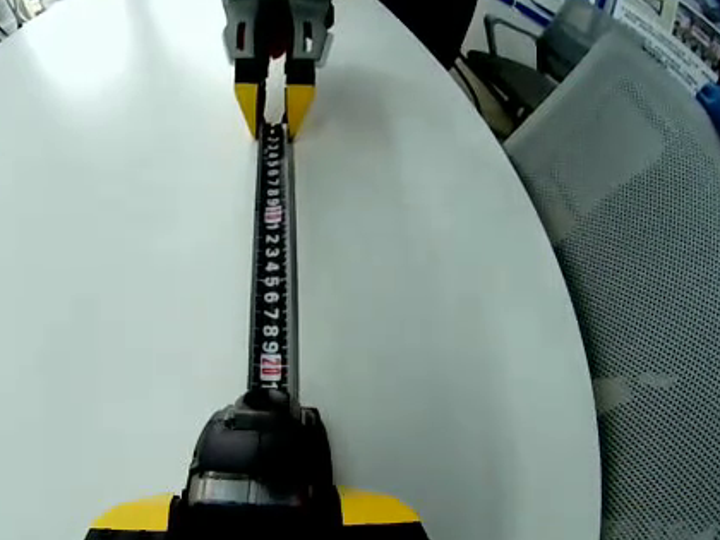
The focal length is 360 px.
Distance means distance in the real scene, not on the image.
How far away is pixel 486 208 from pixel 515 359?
4.92 inches

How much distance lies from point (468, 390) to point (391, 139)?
8.59 inches

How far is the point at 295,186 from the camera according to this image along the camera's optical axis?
259mm

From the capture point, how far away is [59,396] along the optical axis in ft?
0.47

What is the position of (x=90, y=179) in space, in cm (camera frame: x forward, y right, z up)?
(23.9, -22.0, 8.6)

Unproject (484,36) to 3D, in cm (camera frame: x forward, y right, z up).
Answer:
(177.3, 82.9, 138.5)

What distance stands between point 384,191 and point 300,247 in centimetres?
8.5

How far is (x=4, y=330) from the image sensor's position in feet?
0.51

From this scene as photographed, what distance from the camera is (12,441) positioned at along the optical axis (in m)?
0.12

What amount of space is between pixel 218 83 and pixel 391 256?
0.28 meters

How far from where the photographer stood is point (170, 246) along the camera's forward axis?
0.700 feet

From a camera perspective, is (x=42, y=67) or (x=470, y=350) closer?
(x=470, y=350)

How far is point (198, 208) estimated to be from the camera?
23.4 centimetres

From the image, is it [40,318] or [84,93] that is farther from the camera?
[84,93]

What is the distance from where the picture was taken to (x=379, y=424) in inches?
6.96

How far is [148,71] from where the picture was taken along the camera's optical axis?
0.36 metres

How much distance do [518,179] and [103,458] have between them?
38.6 centimetres

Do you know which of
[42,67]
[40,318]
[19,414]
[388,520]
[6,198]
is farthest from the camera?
[42,67]

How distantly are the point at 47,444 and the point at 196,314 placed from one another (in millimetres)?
121

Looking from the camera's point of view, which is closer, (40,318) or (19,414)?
(19,414)

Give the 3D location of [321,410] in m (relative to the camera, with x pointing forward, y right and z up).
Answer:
(0.175, -0.018, -0.071)

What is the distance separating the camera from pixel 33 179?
0.23 m

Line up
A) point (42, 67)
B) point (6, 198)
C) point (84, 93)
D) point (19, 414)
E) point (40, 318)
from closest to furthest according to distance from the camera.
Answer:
point (19, 414) < point (40, 318) < point (6, 198) < point (84, 93) < point (42, 67)
